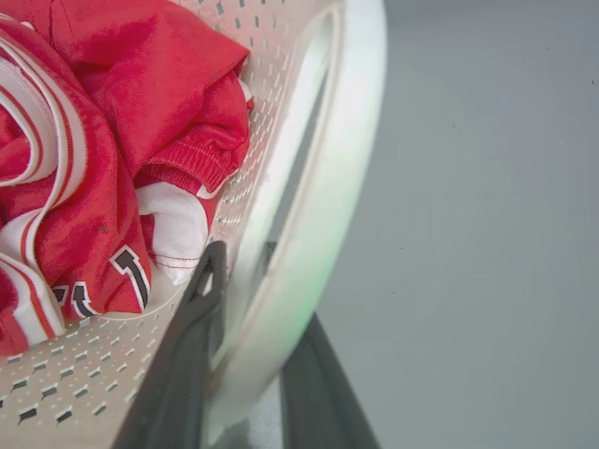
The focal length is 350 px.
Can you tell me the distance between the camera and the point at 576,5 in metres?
0.548

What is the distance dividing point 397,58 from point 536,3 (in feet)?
0.747

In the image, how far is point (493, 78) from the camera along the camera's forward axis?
51.5 centimetres

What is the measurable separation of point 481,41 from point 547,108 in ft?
0.423

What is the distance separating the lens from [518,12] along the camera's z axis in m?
0.527

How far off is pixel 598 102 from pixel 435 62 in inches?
9.87

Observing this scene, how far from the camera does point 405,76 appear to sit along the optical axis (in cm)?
48.6

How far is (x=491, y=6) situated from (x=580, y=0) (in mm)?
145

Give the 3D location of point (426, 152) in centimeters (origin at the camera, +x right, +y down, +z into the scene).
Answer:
(15.9, -9.3, 48.1)

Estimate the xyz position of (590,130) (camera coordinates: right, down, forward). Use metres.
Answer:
(0.402, -0.130, 0.544)

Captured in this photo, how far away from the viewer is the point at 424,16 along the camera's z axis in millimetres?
496

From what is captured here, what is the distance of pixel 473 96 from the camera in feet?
1.662

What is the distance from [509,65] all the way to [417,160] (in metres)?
0.196

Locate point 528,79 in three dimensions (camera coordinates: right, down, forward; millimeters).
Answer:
(309, -197, 526)

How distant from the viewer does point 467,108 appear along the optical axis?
50.3 cm

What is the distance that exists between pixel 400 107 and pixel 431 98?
1.77 inches

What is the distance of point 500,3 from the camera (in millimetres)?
522

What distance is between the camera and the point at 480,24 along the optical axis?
0.514 metres
